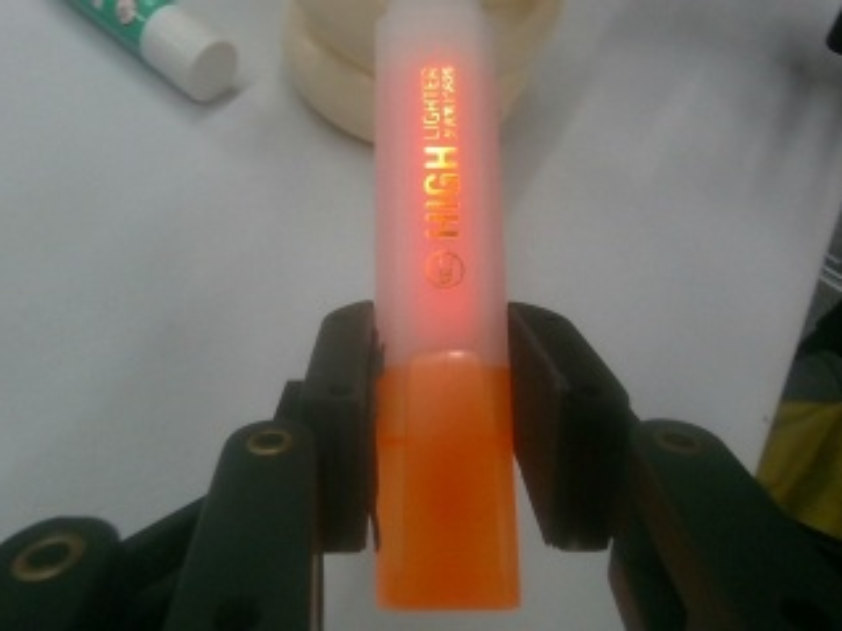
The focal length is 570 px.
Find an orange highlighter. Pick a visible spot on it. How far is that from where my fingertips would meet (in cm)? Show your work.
Where the fingertips would meet: at (435, 353), depth ≈ 11.4 cm
Orange highlighter: at (445, 563), depth ≈ 7.7 cm
Forward = object depth − fingertip depth = 7.7 − 11.4 = -3.7 cm
Right of the fingertips ≈ -0.2 cm
Down from the fingertips ≈ 2.6 cm
Straight-line distance = √(forward² + right² + down²) = √((-3.7)² + (-0.2)² + 2.6²) = 4.5 cm
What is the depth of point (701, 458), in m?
0.066
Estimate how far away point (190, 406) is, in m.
0.170
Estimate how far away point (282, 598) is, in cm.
4.9
